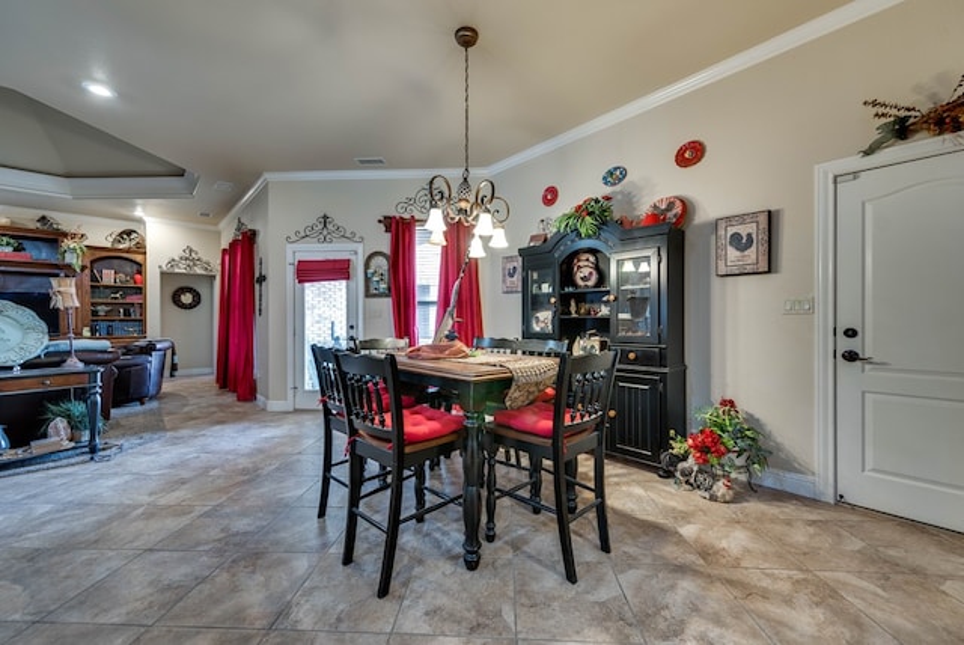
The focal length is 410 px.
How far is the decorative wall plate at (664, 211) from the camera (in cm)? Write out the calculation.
Edges: (643, 215), (687, 215)
Actual size ≈ 33.6 cm
Size in the image = 687 − 643 = 44 px
Distance = focal length × actual size / size in the image = 410 × 33.6 / 44 = 313.1 cm
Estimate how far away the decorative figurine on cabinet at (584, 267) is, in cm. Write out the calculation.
Edges: (586, 251), (586, 288)
Actual size ≈ 32.3 cm
Size in the image = 288 − 251 = 37 px
Distance = focal length × actual size / size in the image = 410 × 32.3 / 37 = 357.9 cm
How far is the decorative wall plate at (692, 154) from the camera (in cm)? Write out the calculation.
Edges: (675, 153), (705, 153)
Actual size ≈ 23.2 cm
Size in the image = 705 − 675 = 30 px
Distance = focal length × actual size / size in the image = 410 × 23.2 / 30 = 317.1 cm
